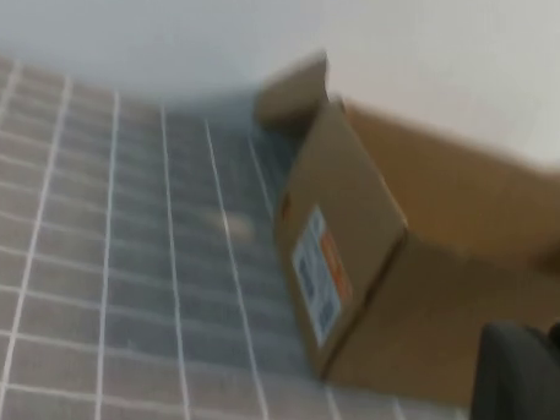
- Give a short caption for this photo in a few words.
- Open cardboard box on a grid-lined surface
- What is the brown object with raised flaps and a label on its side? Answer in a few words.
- An open cardboard box
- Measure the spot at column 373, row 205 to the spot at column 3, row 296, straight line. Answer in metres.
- 0.235 metres
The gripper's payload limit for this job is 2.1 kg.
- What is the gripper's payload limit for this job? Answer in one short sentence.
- The payload limit is 2.1 kg.
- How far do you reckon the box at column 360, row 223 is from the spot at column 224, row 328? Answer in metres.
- 0.114 metres
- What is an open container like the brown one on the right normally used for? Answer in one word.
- Storage
